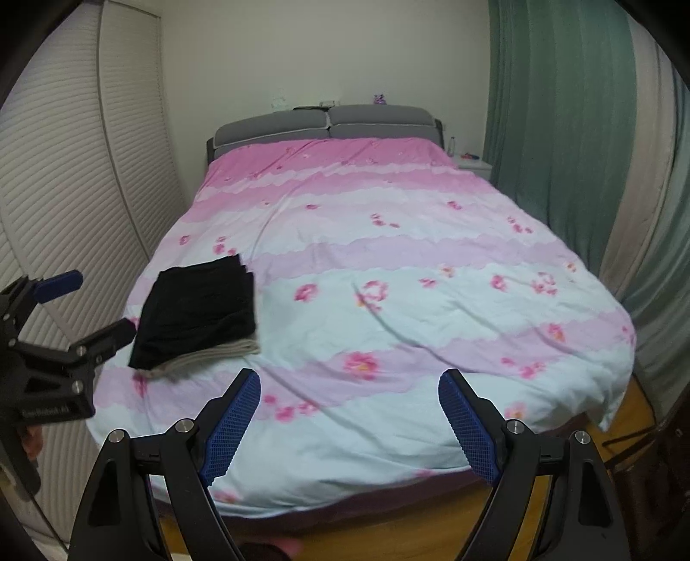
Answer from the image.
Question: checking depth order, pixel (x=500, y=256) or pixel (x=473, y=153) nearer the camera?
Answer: Pixel (x=500, y=256).

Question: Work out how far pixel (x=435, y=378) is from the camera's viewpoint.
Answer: 50.8 cm.

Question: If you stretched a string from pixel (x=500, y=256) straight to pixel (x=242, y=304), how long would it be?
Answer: 79.2 cm.

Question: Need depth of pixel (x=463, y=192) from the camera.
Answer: 111.4 cm.

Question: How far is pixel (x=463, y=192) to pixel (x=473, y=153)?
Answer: 159.6 cm.

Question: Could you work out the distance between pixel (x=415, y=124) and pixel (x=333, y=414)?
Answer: 216.9 cm.

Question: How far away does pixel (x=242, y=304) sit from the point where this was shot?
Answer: 55.9 cm.

